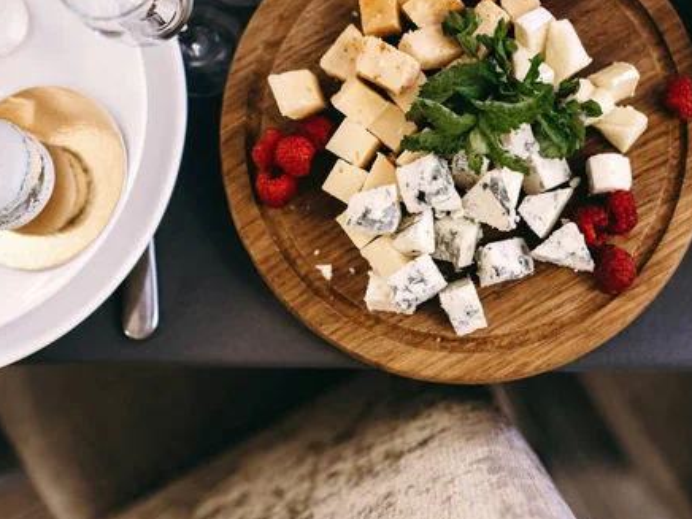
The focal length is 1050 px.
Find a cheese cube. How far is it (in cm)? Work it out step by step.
Pixel: (386, 65)
Endpoints: (361, 51), (416, 80)
Size in pixels = √((416 − 361)² + (80 − 51)²) = 62 px
True size ≈ 3.3 cm
Distance from the camera = focal length × true size / size in pixels = 1050 × 3.3 / 62 = 55.9 cm
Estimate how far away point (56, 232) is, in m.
0.55
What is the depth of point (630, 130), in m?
0.56
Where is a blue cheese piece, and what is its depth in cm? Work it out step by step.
Pixel: (427, 184)
Endpoints: (397, 169), (459, 202)
Size in pixels = √((459 − 397)² + (202 − 169)²) = 70 px
True size ≈ 3.6 cm
Distance from the camera = focal length × true size / size in pixels = 1050 × 3.6 / 70 = 54.0 cm
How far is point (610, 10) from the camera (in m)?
0.58
